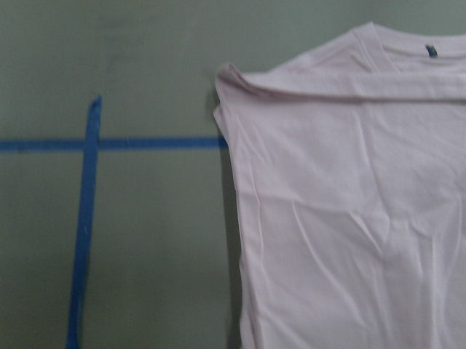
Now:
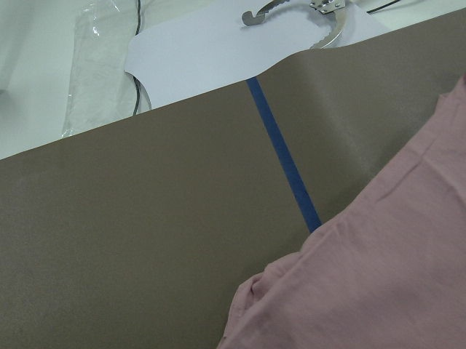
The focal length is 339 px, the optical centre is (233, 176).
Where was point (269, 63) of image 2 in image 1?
out of view
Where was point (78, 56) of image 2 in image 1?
out of view
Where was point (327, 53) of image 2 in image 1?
out of view
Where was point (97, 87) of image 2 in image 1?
out of view
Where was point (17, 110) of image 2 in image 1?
out of view
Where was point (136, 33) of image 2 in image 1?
out of view
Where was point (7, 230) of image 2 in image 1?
out of view
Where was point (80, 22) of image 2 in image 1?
out of view
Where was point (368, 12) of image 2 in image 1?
out of view
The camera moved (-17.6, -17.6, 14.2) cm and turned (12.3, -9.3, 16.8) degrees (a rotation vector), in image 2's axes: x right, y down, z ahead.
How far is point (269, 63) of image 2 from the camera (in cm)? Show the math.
In image 1: out of view, so can't triangulate
Estimated depth ~ 47.3 cm
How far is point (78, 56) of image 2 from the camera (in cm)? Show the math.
In image 1: out of view, so can't triangulate
Estimated depth ~ 55.7 cm
